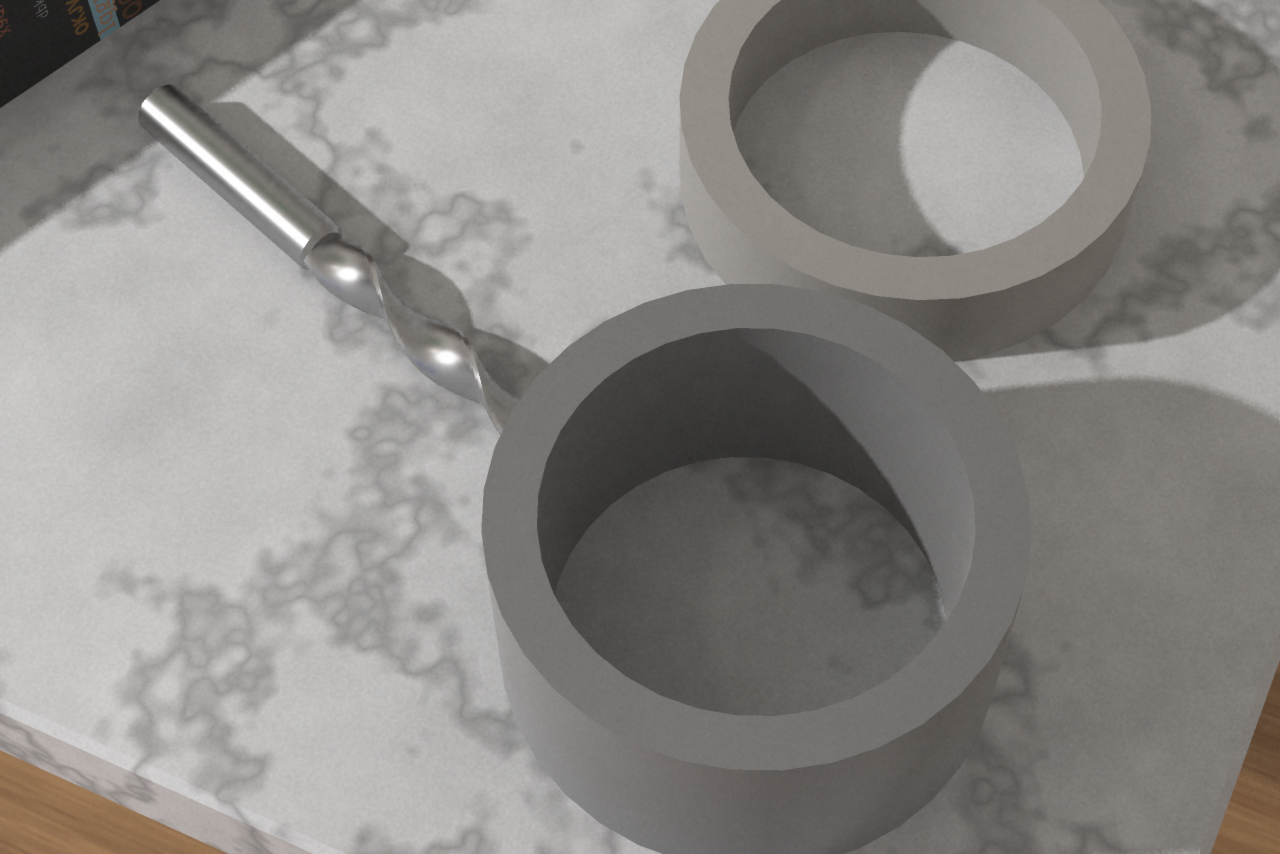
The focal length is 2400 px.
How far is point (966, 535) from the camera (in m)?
0.426
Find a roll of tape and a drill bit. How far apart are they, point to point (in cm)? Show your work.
Roll of tape: at (907, 288), depth ≈ 46.6 cm
Drill bit: at (317, 245), depth ≈ 49.1 cm
Offset across the image ≈ 11.9 cm
Depth offset = 49.1 - 46.6 = 2.5 cm
Distance = sqrt(offset across the image^2 + depth offset^2) = sqrt(11.9^2 + 2.5^2) = 12.2 cm
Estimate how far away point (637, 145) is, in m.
0.514
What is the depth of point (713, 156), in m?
0.483
